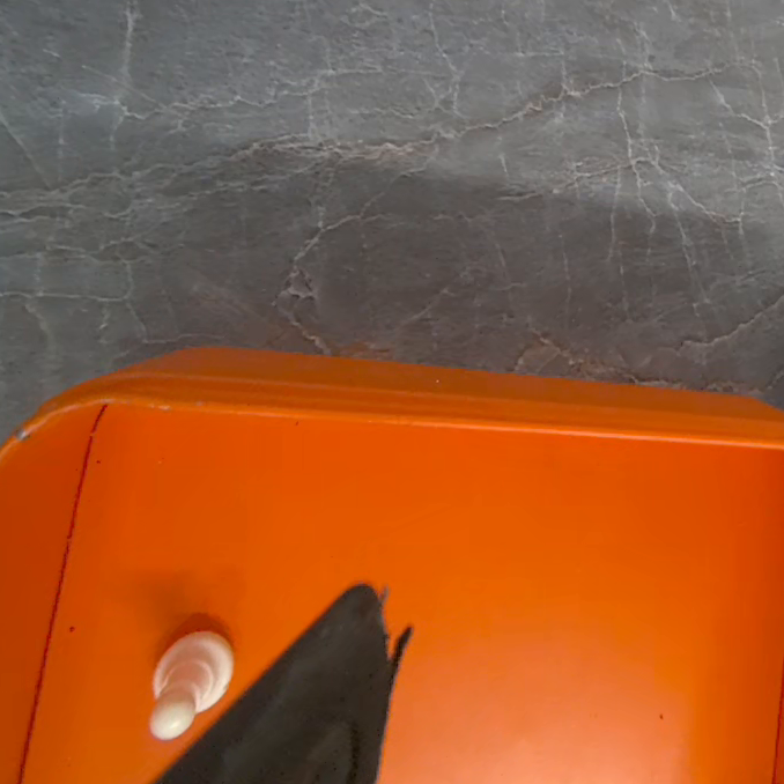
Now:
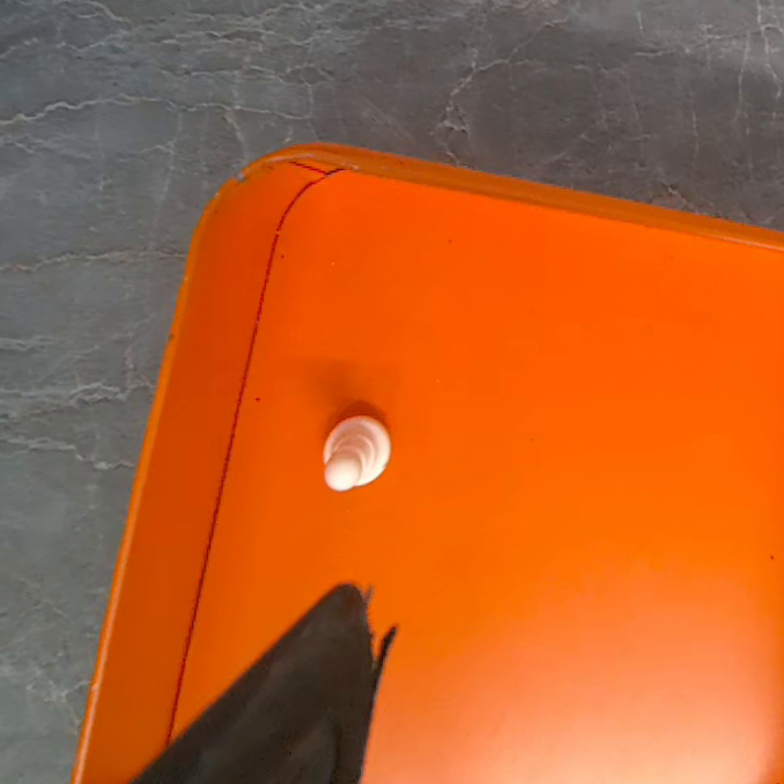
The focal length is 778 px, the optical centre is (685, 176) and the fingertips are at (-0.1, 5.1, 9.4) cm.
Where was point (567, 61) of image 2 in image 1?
[425, 212]
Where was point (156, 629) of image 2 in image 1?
out of view
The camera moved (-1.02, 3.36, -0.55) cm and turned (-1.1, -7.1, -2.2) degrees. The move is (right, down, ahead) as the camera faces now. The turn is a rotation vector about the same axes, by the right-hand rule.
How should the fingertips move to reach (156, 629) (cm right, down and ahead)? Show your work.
Match in image 1: out of view, so can't triangulate
Depth ≈ 16.3 cm
Right of the camera ≈ -11.1 cm
Down from the camera ≈ 8.9 cm
From the fingertips = (right, down, depth) - fingertips = (-11.1, 8.9, 16.3) - (-0.1, 5.1, 9.4) = (-11.0, 3.8, 6.9) cm
Is that point where the fingertips would close? no
